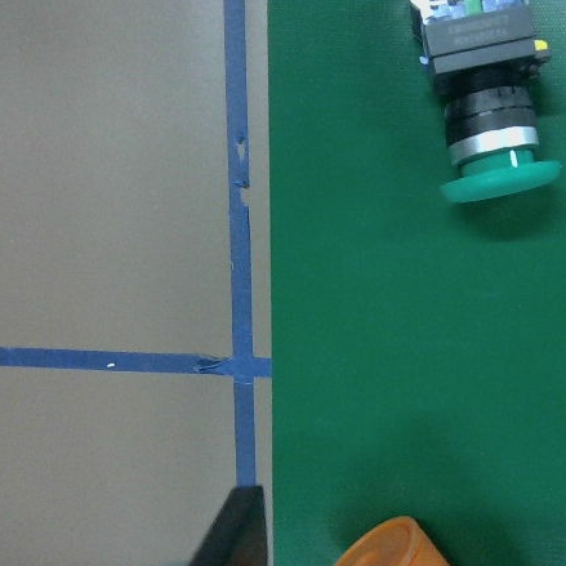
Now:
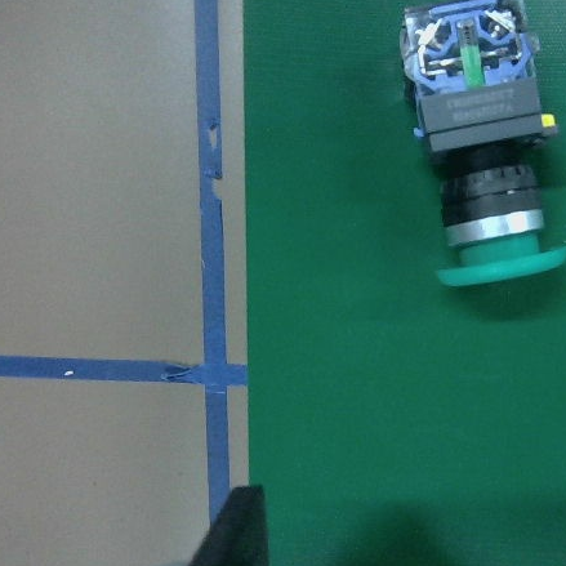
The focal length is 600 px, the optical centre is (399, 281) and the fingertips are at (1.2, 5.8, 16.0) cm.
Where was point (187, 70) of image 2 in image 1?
[218, 89]
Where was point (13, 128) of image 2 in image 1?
[61, 144]
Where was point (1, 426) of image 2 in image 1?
[51, 414]
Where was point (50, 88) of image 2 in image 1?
[95, 108]
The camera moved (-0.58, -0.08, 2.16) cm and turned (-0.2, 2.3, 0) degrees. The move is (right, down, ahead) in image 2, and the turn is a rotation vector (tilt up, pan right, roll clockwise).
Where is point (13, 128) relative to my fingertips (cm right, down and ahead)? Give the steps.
Same point in image 1: (61, 144)
Lens distortion: small, but the parallax is too slight for a reliable depth
Depth ≈ 26.1 cm
Right of the camera = (x − centre x) × depth / focal length = (13 − 399) × 26.1 / 600 = -16.8 cm
Down from the camera = (y − centre y) × depth / focal length = (128 − 281) × 26.1 / 600 = -6.7 cm
Offset = (right, down, depth) − fingertips = (-16.8, -6.7, 26.1) − (1.2, 5.8, 16.0) = (-18.0, -12.5, 10.1) cm
Between the fingers? no
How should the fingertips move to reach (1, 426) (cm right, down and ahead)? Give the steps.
Same point in image 1: (51, 414)
Lens distortion: small
Corrected for the turn = (51, 414) rotated by (0.2, -2.3, 0) degrees = (18, 415)
Shift in x = 18 − 1 = 17 px
Pixels from centre = 18 − 399 = -381 px
Depth = (focal length × move right − pixels from centre × move ahead) / shift = (600 × (-0.58) − (-381) × 2.16) / 17 = (-348 − (-822.96)) / 17 = 474.96 / 17 = 27.9 cm
Right of the camera = (x − centre x) × depth / focal length = (1 − 399) × 27.9 / 600 = -18.5 cm
Down from the camera = (y − centre y) × depth / focal length = (426 − 281) × 27.9 / 600 = 6.7 cm
Offset = (right, down, depth) − fingertips = (-18.5, 6.7, 27.9) − (1.2, 5.8, 16.0) = (-19.7, 0.9, 11.9) cm
Between the fingers? no
